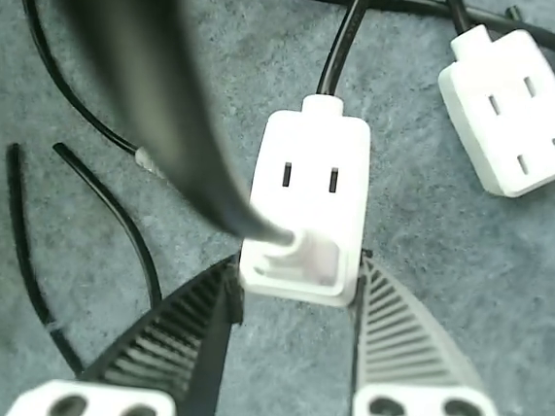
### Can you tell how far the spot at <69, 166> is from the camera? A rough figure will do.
8 inches

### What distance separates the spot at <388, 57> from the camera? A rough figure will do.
7 inches

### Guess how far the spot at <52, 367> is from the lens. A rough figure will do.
9 inches

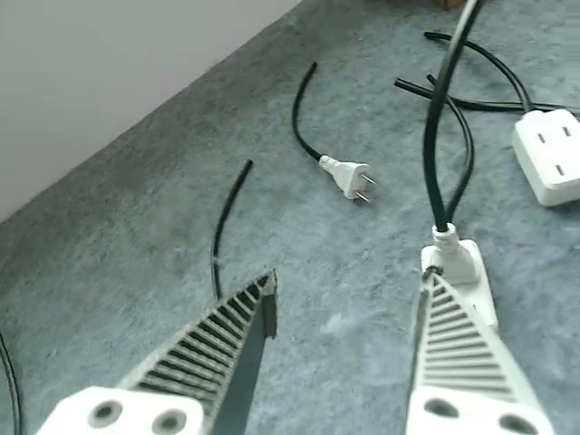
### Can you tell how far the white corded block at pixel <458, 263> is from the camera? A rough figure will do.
7 inches

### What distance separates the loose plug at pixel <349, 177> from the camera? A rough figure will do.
10 inches

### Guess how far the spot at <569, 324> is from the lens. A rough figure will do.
7 inches

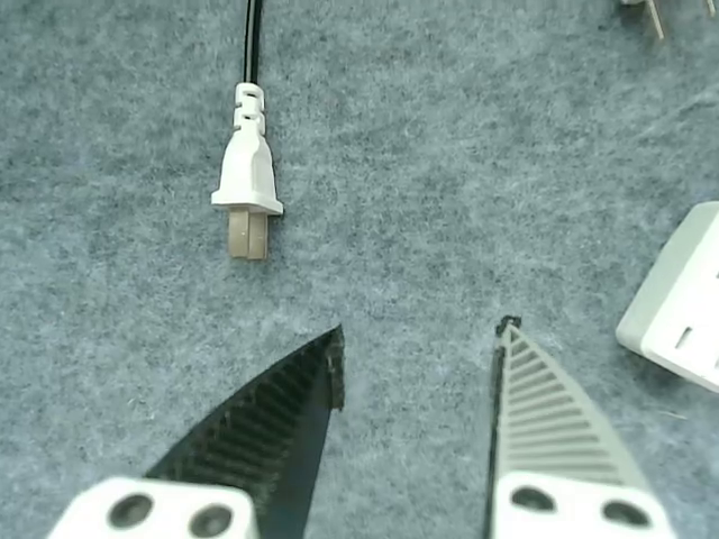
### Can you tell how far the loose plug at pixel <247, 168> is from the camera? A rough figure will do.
6 inches

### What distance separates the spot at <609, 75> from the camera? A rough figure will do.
6 inches

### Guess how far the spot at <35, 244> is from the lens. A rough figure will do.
7 inches

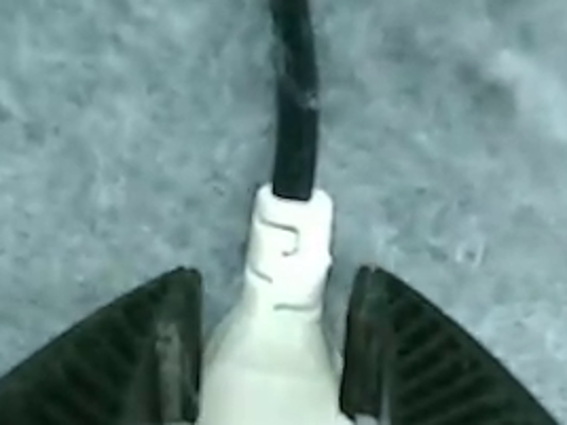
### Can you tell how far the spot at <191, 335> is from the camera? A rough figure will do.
5 inches

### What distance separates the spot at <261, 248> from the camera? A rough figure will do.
5 inches

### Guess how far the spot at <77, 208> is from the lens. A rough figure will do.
5 inches

